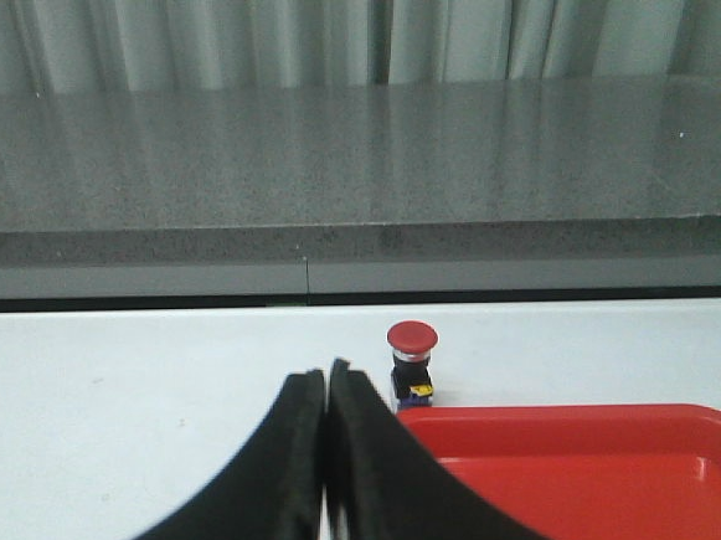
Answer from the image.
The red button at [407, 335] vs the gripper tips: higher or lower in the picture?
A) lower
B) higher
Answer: B)
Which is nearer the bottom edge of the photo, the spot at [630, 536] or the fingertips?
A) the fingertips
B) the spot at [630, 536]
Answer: B)
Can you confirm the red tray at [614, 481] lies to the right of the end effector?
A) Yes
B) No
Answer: A)
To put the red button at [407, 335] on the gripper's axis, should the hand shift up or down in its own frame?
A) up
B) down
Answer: B)
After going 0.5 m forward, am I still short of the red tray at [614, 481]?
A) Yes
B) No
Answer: B)
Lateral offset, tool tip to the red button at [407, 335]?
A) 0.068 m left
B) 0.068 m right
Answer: B)
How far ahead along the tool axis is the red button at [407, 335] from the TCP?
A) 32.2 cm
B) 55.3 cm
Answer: A)
